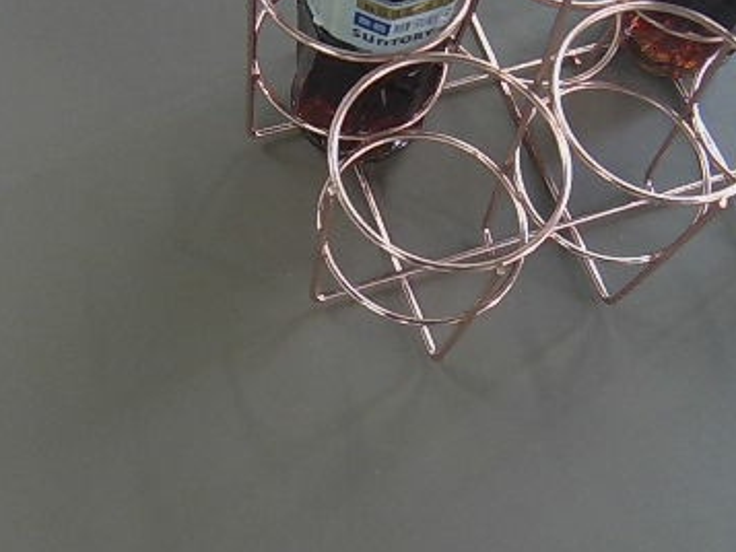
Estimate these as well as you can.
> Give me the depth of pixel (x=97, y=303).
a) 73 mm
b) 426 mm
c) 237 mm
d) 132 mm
b
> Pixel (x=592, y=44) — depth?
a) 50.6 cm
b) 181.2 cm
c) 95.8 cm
a
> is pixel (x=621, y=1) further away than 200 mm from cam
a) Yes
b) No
a
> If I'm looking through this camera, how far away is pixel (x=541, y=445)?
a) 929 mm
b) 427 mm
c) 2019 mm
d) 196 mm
b
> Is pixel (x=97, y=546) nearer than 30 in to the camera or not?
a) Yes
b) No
a
